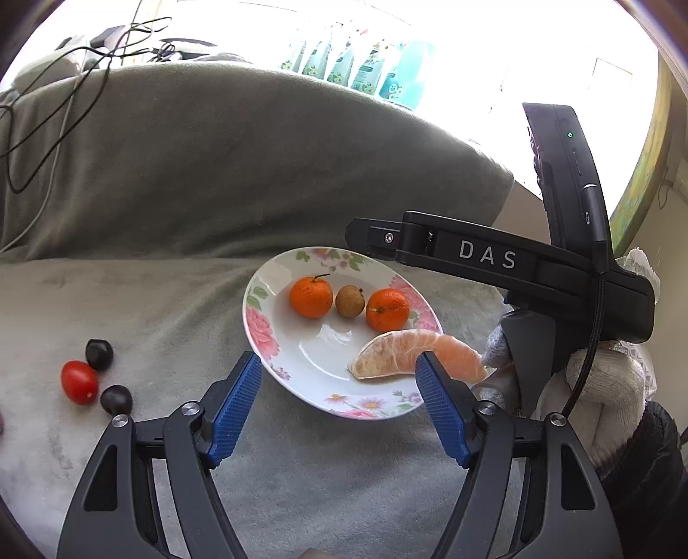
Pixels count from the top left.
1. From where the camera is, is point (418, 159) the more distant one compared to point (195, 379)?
yes
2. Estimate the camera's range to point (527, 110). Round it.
roughly 3 inches
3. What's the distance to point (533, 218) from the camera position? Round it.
roughly 18 inches
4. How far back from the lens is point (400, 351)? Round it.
roughly 8 inches
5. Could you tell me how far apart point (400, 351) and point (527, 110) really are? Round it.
roughly 7 inches
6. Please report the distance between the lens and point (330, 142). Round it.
roughly 10 inches
